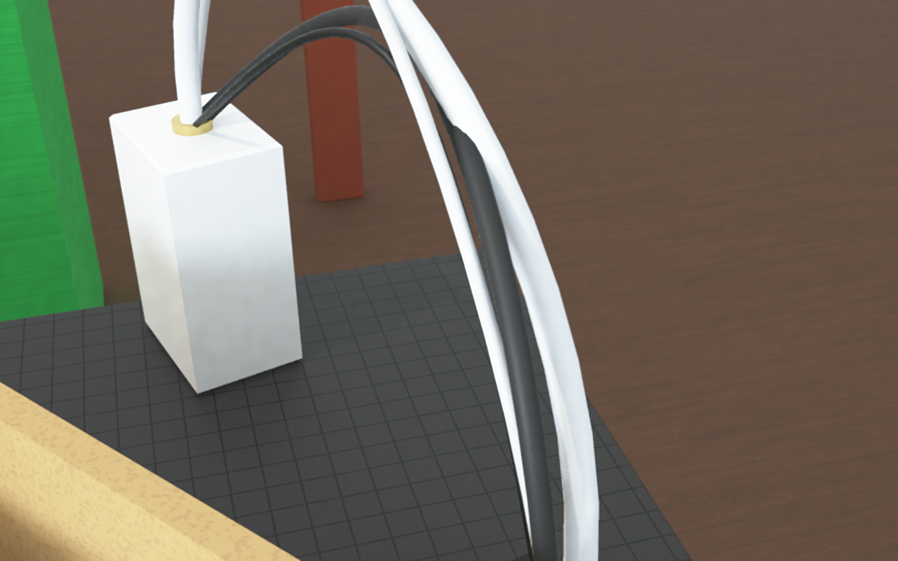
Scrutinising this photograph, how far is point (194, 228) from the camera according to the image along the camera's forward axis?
0.56m

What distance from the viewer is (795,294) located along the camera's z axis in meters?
2.23

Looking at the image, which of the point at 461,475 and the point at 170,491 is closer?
the point at 170,491

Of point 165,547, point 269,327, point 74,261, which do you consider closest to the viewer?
point 165,547

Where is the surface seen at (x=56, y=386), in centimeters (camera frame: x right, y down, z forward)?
(-21.0, 5.7, 61.6)

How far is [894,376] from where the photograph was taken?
6.551ft

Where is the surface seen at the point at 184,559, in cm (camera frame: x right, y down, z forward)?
(-8.1, 8.6, 35.3)

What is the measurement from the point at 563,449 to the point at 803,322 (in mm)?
1878

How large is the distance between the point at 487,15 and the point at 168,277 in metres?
3.25

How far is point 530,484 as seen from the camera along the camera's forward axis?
0.35 meters

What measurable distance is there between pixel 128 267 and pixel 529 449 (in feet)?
6.95

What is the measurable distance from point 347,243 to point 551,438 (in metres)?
1.88

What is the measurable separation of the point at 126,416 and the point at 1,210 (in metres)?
1.11

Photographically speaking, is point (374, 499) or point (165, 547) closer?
point (165, 547)

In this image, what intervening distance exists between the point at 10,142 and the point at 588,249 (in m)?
1.23

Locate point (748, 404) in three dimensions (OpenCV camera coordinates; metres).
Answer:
(0.503, 0.208, 1.934)

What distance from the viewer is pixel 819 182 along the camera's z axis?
104.20 inches

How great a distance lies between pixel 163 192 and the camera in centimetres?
54.9

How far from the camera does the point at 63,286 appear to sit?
1672 mm

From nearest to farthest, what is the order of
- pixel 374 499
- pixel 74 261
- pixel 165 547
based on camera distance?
pixel 165 547, pixel 374 499, pixel 74 261

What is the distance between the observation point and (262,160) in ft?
1.86

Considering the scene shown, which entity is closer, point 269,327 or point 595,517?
point 595,517

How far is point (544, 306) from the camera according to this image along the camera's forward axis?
1.210 feet
